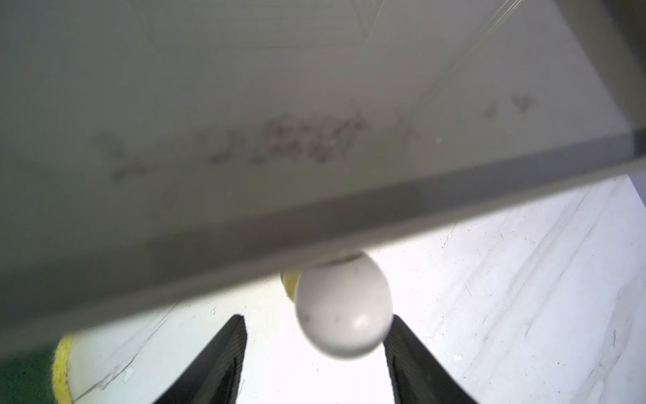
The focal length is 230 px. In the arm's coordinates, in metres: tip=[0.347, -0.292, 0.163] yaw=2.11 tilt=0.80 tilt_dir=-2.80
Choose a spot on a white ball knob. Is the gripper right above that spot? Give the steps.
White ball knob: pixel (344, 299)
Where the gripper would land: (317, 327)
Offset right in the picture ≈ -0.002 m
Offset up in the picture ≈ 0.014 m
Picture right, in the arm's axes = (cos(yaw), sin(yaw)) = (cos(2.11), sin(2.11)) = (-0.513, 0.858)
Picture up, in the arm's axes = (-sin(yaw), cos(yaw)) = (-0.858, -0.513)
Move = offset right * picture right + offset up * picture up = -0.002 * (-0.513, 0.858) + 0.014 * (-0.858, -0.513) = (-0.011, -0.009) m
Target = tip + move = (0.347, -0.292) + (-0.011, -0.009) = (0.336, -0.301) m
Length of the move = sqrt((-0.011)^2 + (-0.009)^2) = 0.014 m
Lined up (within 0.02 m)? 0.014 < 0.02, so yes
